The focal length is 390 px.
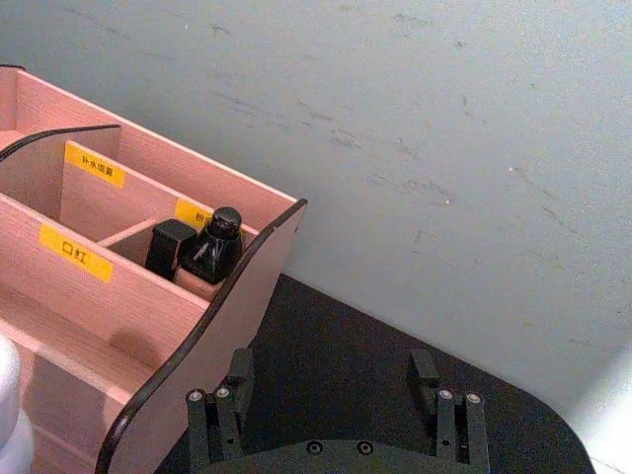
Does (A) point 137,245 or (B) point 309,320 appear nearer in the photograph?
(A) point 137,245

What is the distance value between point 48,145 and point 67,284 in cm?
9.9

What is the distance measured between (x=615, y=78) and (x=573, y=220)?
0.122 metres

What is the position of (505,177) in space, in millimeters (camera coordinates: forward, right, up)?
(362, 179, 56)

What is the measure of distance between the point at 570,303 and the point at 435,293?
129 millimetres

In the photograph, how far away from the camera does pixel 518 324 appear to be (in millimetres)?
407

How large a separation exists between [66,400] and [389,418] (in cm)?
24.7

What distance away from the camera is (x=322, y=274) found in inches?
17.76

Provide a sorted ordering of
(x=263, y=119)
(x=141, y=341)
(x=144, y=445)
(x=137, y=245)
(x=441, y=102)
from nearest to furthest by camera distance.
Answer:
(x=144, y=445), (x=141, y=341), (x=137, y=245), (x=441, y=102), (x=263, y=119)

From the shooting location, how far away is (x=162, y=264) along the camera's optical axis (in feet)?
0.738

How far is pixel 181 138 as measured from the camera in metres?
0.442

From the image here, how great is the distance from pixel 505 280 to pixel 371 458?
0.348 meters

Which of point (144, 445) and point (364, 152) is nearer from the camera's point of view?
point (144, 445)

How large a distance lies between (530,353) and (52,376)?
431mm

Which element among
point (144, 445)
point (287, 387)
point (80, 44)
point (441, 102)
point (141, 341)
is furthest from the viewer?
point (80, 44)

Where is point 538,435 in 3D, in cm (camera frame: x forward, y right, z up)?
(37.5, 21.9, -19.4)

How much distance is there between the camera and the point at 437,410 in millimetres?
128

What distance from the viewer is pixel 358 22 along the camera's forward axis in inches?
13.76

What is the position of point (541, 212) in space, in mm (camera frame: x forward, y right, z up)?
(364, 215, 23)

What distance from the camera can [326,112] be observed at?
38.6 centimetres

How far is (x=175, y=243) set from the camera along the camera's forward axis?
21.7cm

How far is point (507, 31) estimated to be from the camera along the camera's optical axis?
1.054ft

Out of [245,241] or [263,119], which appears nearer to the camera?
[245,241]
